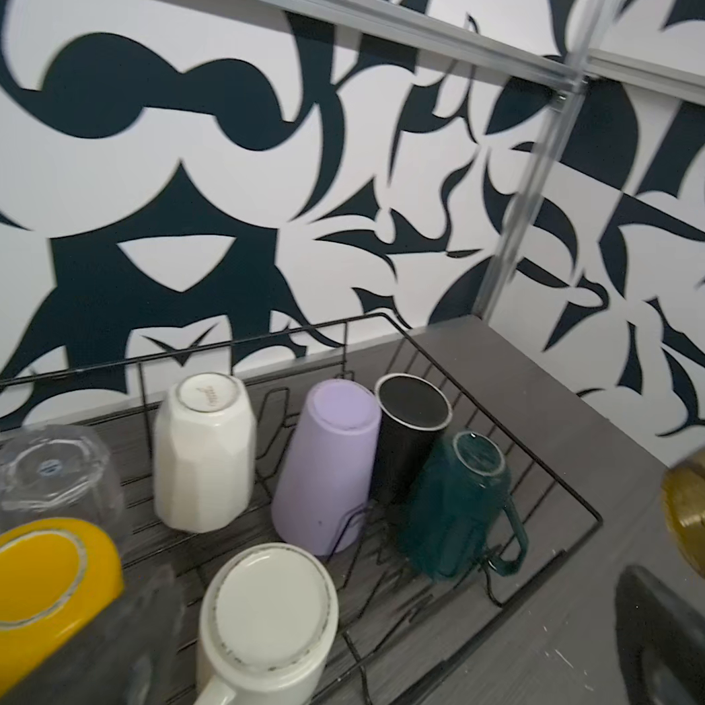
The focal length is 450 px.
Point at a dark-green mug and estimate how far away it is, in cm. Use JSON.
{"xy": [463, 482], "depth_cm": 36.2}
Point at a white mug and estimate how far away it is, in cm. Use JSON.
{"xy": [270, 609], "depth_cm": 27.0}
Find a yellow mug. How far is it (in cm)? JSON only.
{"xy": [41, 580], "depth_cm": 23.3}
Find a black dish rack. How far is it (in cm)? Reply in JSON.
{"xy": [413, 625], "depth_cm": 39.9}
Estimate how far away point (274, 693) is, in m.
0.247
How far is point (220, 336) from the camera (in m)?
0.582
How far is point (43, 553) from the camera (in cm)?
24.4
